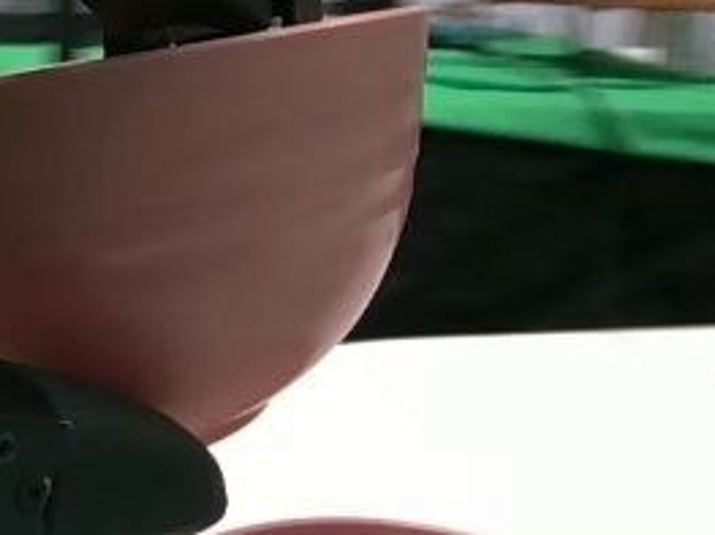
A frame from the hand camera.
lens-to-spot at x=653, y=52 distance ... 5ft
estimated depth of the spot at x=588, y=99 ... 3ft
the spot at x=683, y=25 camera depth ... 5ft
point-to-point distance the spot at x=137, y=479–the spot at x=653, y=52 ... 5ft
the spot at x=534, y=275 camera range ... 3ft
